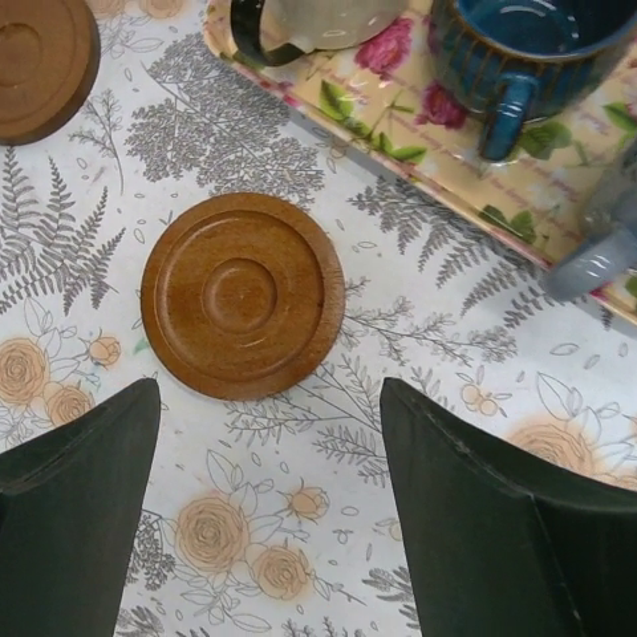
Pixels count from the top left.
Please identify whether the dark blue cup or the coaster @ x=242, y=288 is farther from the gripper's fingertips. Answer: The dark blue cup.
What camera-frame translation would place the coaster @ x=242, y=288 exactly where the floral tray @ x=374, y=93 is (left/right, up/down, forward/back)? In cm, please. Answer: 7.0 centimeters right; 10.4 centimeters up; 0.3 centimeters back.
